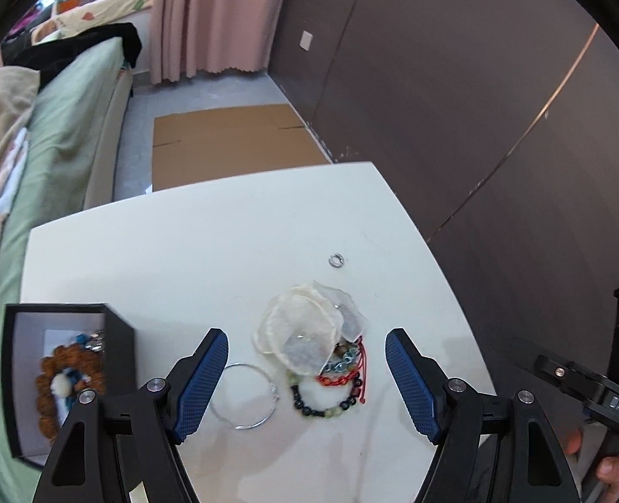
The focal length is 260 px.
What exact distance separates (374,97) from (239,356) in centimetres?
82.8

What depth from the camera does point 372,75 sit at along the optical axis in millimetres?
691

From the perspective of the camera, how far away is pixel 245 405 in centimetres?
16.1

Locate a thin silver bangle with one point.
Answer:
(243, 396)

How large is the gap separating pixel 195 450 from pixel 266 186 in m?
0.252

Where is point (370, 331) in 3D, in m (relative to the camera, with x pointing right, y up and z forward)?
(0.053, -0.069, 0.214)

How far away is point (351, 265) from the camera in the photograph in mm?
244

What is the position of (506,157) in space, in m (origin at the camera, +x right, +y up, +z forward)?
(0.421, 0.206, 0.418)

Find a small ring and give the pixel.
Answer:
[337,260]

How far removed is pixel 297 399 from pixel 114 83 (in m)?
1.044

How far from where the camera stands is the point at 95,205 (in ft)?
1.427

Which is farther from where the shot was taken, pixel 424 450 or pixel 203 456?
pixel 424 450

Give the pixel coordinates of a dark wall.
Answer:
(473, 115)

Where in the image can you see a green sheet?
[69,136]

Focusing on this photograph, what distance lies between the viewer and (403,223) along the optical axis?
289mm

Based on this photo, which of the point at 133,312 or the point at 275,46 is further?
the point at 275,46

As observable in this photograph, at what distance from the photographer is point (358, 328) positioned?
0.211m

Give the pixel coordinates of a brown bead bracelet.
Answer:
(48,375)

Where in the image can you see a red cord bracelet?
[341,380]

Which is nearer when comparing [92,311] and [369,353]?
[92,311]

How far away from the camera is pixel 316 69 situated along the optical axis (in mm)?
941

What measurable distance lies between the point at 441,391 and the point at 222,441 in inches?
6.14

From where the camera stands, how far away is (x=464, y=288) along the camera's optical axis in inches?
23.49
